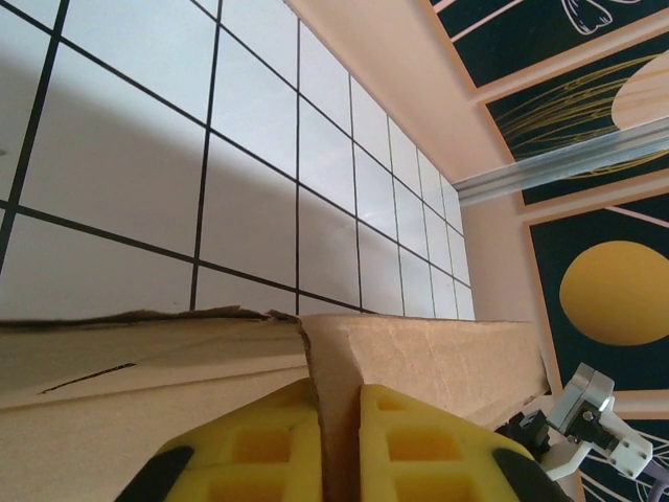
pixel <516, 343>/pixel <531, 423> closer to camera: Pixel <516, 343>.
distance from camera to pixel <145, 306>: 23 cm.
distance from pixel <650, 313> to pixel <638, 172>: 25 cm.
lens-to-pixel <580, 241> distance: 74 cm.
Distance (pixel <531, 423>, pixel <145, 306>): 28 cm.
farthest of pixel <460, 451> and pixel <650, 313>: Pixel <650, 313>.
